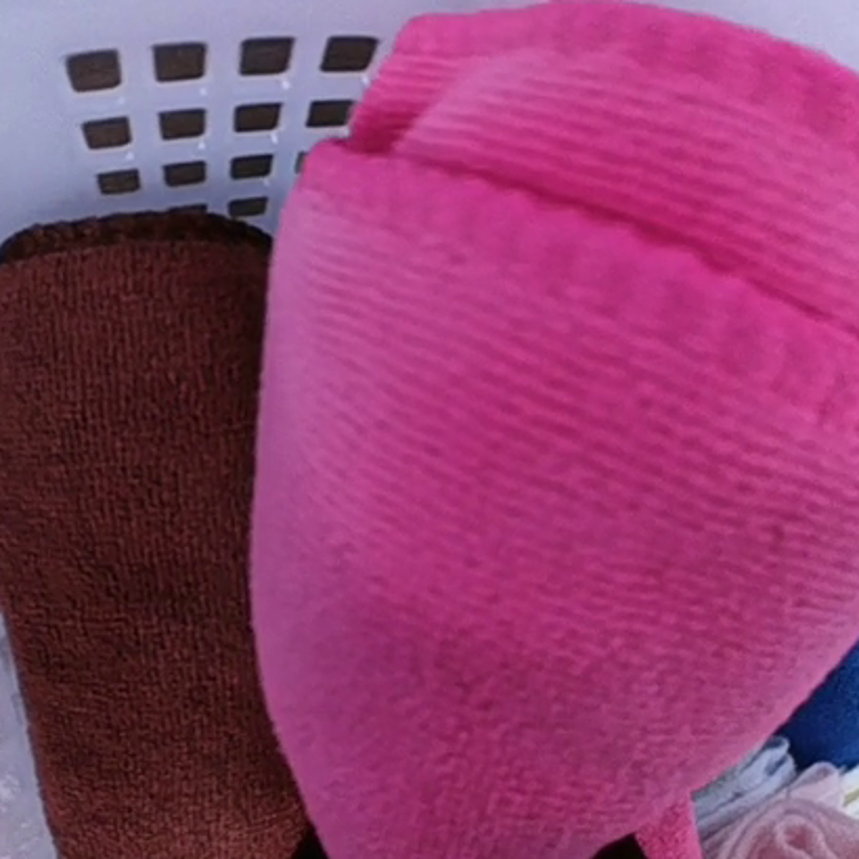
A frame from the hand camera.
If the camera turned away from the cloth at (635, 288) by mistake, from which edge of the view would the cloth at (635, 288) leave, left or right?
right
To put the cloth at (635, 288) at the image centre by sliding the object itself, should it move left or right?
left
